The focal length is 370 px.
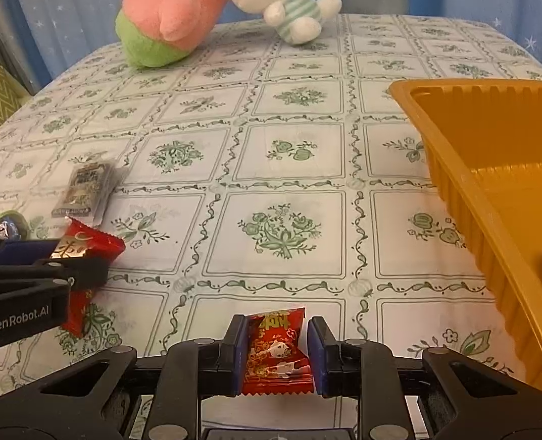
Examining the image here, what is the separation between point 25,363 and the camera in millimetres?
180

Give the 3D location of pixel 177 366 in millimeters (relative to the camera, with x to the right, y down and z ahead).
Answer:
(-22, 33, 80)

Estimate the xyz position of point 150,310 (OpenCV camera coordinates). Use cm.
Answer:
(-6.7, 5.0, 20.0)

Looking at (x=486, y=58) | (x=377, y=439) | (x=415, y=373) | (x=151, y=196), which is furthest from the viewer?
(x=486, y=58)

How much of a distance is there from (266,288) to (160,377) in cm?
12.7

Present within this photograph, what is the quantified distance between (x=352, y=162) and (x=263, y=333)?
17.4cm

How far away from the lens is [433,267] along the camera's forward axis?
19.4 centimetres

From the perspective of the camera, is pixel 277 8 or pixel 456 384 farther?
pixel 277 8

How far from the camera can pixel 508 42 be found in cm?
44.6

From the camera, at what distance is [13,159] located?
367 mm

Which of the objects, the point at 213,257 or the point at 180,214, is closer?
the point at 213,257

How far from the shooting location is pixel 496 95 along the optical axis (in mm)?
222

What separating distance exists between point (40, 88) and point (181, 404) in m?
1.46

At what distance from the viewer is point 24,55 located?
3.415 ft

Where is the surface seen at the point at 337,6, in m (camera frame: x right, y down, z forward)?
(0.092, -0.302, 0.468)

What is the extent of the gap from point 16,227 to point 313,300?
235 millimetres

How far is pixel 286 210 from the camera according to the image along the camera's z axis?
0.795 ft

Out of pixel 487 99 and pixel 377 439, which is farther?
pixel 487 99

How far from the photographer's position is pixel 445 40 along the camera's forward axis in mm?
461

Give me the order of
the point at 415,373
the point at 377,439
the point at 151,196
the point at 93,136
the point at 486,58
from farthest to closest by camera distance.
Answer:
the point at 486,58, the point at 93,136, the point at 151,196, the point at 415,373, the point at 377,439

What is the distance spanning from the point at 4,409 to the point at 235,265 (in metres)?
0.17

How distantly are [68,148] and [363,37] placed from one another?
40.7 centimetres

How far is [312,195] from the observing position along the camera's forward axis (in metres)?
0.25
